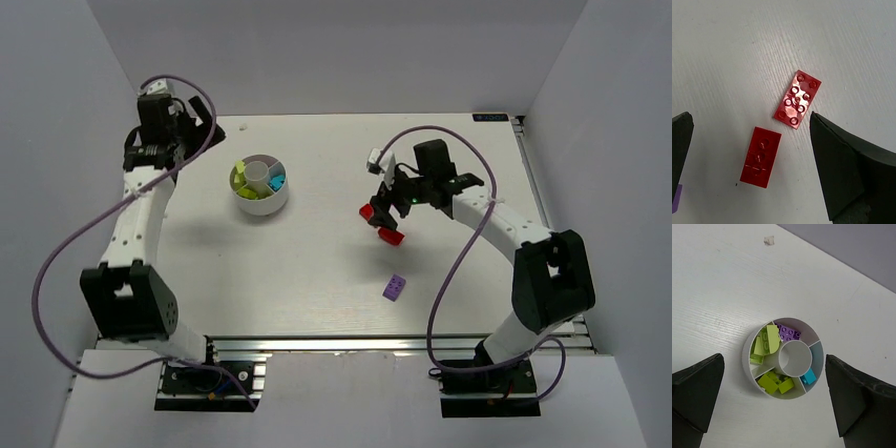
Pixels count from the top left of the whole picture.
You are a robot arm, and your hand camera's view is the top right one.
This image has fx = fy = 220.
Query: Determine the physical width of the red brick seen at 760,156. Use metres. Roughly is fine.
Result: 0.03 meters
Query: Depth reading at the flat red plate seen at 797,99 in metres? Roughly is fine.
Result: 0.25 meters
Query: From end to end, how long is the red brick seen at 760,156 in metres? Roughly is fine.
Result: 0.06 meters
